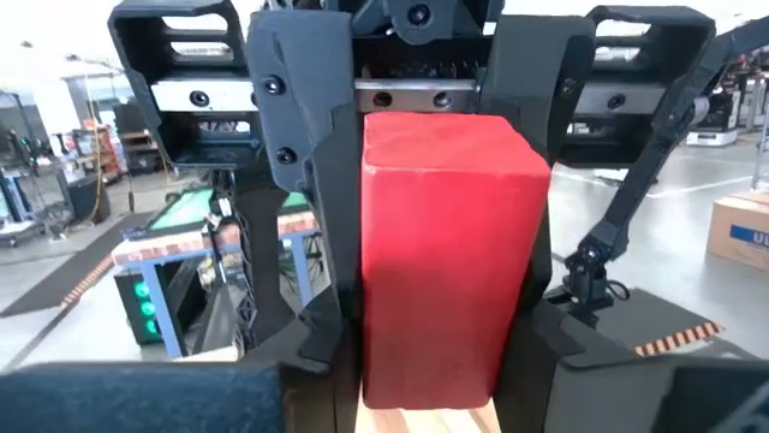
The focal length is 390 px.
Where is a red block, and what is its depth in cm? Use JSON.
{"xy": [458, 175], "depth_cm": 6.0}
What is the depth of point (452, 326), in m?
0.076
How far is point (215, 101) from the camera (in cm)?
13.3
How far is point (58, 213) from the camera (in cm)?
477.3
